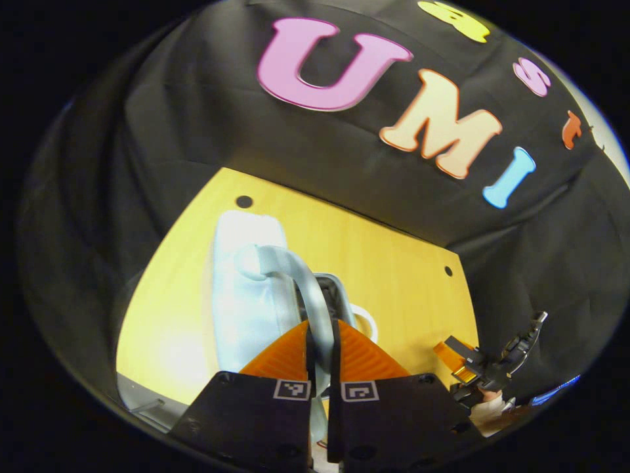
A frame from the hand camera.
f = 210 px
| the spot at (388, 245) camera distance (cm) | 71 |
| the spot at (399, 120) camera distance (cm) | 42 |
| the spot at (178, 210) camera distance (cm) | 77 |
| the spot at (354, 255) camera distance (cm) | 63 |
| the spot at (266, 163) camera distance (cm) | 60 |
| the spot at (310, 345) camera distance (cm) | 10 |
